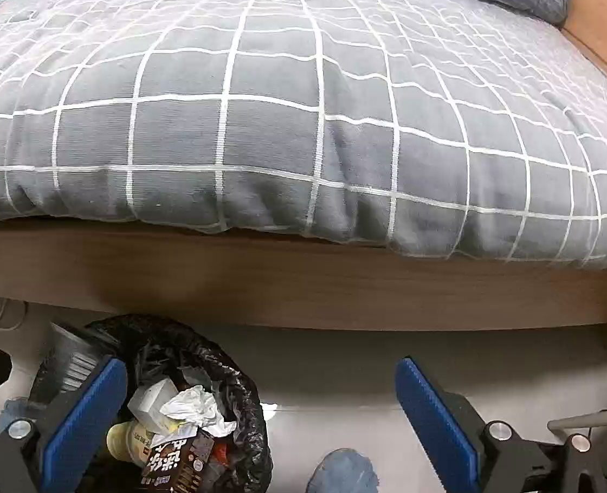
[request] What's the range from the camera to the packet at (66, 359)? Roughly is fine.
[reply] 294 mm
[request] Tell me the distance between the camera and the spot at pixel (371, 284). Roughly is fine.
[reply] 277 mm
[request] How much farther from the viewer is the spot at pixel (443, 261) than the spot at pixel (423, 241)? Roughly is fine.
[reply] 64 mm
